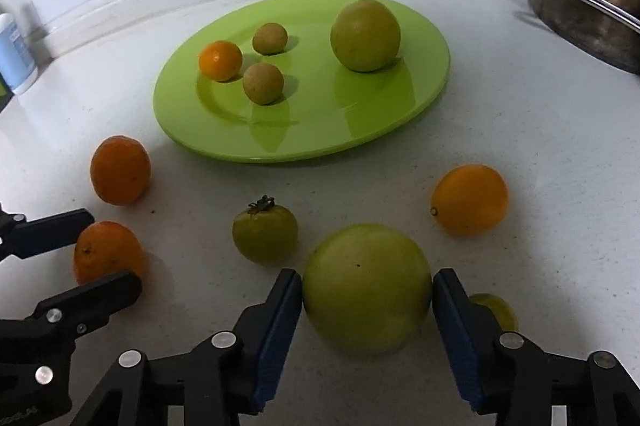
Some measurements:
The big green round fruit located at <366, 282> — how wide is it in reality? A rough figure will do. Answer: roughly 2 inches
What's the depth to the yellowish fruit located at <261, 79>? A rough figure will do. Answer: I'd estimate 8 inches.
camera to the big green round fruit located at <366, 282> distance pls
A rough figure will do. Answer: Estimated at 4 inches.
